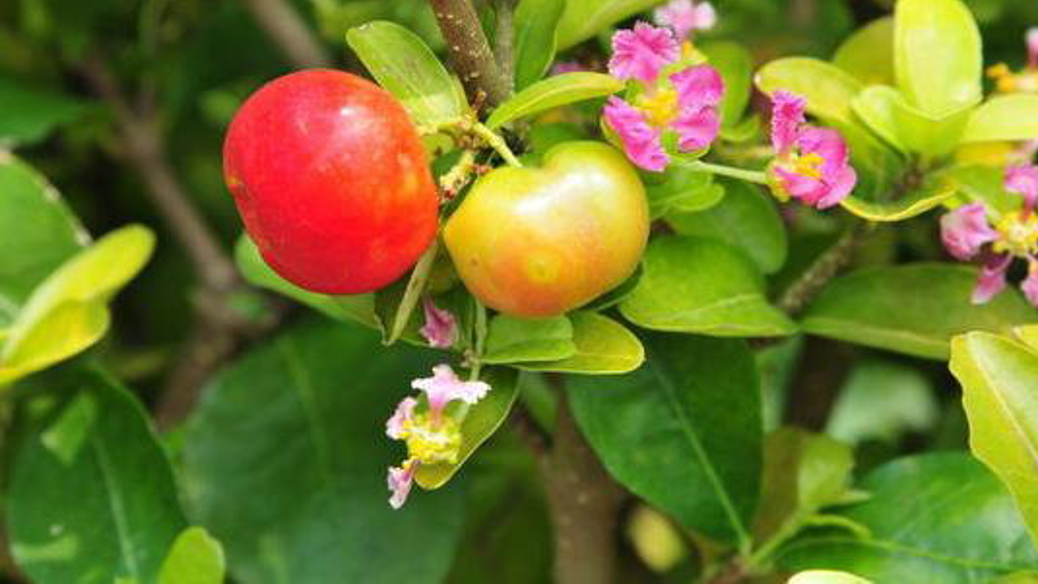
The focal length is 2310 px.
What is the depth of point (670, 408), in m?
0.283
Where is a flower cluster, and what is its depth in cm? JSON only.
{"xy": [429, 425], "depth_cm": 24.4}
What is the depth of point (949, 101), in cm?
26.3
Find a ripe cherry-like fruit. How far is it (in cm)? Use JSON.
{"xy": [330, 181], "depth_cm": 22.7}
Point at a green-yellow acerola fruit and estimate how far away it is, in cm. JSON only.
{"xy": [551, 231], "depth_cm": 23.3}
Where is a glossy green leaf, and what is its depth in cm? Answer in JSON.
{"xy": [910, 309], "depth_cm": 27.3}
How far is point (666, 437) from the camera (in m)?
0.282
